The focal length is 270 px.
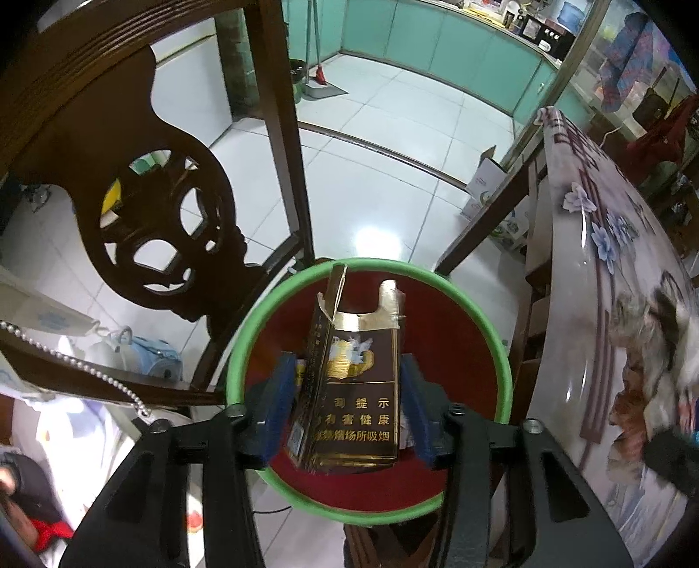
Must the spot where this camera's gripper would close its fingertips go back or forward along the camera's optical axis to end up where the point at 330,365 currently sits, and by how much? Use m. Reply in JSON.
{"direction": "back", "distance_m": 0.019}

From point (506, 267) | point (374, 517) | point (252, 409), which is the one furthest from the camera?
point (506, 267)

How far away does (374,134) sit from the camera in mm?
1281

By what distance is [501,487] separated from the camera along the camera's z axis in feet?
0.43

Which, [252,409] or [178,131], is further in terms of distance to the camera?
[178,131]

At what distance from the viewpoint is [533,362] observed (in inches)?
8.95

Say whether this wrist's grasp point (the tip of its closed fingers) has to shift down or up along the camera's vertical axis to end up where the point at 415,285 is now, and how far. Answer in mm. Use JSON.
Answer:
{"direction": "up", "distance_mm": 36}

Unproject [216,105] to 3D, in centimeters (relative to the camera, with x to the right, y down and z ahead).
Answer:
(-66.5, -95.0, 104.3)

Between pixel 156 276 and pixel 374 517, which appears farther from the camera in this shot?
pixel 156 276

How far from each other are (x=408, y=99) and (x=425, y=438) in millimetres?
2019

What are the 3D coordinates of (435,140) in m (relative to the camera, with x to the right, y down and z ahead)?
(0.529, -0.851, 1.325)

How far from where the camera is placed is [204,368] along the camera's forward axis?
0.36m

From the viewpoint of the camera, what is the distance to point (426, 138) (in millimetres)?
1320

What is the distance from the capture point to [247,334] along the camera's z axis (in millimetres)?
200

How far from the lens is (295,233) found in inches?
17.77

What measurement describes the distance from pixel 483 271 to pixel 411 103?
4.206 ft

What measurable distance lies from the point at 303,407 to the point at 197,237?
0.23m

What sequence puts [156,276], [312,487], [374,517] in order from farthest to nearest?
[156,276]
[312,487]
[374,517]

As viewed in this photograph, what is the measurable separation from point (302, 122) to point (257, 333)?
144.6 cm

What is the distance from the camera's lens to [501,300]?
0.98 m

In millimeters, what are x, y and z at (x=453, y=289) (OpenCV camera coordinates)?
(103, 2, 237)

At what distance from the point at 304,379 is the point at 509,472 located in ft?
0.28

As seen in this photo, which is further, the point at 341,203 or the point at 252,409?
the point at 341,203

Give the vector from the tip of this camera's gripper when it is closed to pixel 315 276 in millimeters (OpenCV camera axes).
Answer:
(-24, -44, 100)

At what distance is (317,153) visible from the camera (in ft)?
3.88

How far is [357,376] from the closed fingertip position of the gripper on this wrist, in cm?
2.2

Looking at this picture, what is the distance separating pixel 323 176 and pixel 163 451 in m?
1.21
